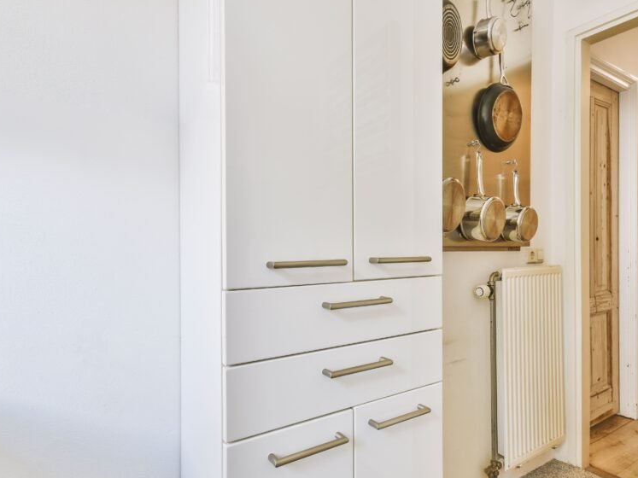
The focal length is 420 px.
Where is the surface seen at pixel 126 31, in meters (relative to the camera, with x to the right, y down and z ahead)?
(-0.54, -0.58, 1.24)

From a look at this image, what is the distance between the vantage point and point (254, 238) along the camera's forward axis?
99 cm

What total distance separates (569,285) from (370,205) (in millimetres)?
1563

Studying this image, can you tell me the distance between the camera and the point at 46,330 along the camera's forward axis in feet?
3.61

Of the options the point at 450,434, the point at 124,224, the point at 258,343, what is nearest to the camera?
the point at 258,343

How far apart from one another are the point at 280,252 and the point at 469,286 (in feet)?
3.78

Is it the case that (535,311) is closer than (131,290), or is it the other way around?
(131,290)

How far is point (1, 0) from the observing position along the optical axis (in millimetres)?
1081

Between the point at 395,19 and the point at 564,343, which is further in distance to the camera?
the point at 564,343

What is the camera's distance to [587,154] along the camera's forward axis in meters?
2.22

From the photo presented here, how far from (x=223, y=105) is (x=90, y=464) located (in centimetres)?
101

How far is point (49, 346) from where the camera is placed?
1102 millimetres

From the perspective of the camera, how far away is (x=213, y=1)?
101 centimetres

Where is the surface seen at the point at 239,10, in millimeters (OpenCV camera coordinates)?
(-177, -512, 984)

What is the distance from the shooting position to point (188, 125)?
47.9 inches

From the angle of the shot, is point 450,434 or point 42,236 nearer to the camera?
point 42,236

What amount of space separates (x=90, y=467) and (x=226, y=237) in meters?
0.77

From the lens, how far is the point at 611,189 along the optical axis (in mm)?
2917

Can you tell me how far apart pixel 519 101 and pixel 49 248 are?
6.68 feet

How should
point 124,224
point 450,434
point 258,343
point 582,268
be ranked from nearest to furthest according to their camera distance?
point 258,343 < point 124,224 < point 450,434 < point 582,268

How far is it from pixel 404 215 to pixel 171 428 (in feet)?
3.11

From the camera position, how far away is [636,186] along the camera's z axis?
9.51 feet

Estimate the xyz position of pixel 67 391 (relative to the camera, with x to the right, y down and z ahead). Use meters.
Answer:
(-0.66, 0.40, 1.12)
